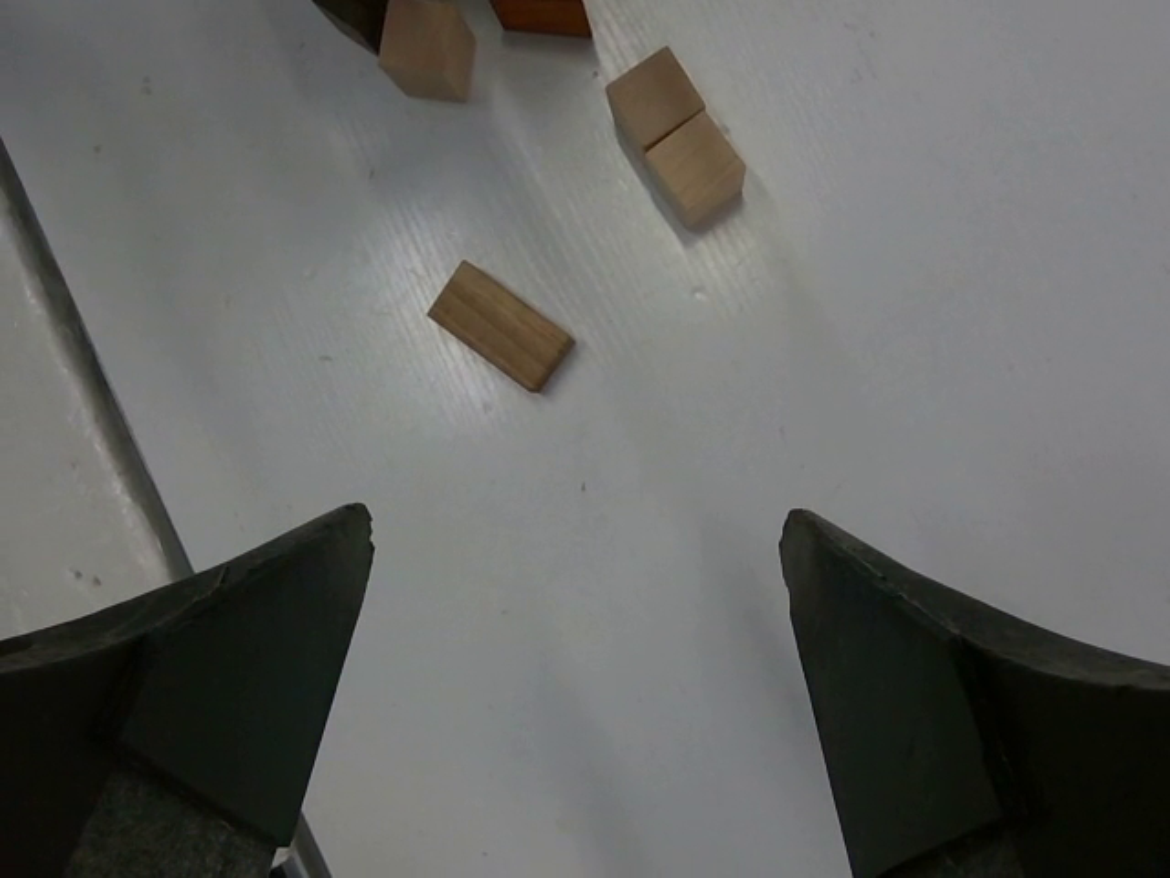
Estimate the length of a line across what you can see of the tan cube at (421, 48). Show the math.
True span: about 3.9 cm
Endpoints: (382, 43), (473, 55)
Span in the image = sqrt((473 - 382)^2 + (55 - 43)^2) = 92 px
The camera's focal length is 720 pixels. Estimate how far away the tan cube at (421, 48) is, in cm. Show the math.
Distance = focal length * true span / span in the image = 720 * 3.9 / 92 = 30.5 cm
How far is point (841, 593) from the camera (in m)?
0.112
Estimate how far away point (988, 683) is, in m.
0.070
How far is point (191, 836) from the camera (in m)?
0.086
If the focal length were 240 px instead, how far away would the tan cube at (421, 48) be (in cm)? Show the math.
Distance = focal length * true span / span in the image = 240 * 3.9 / 92 = 10.2 cm
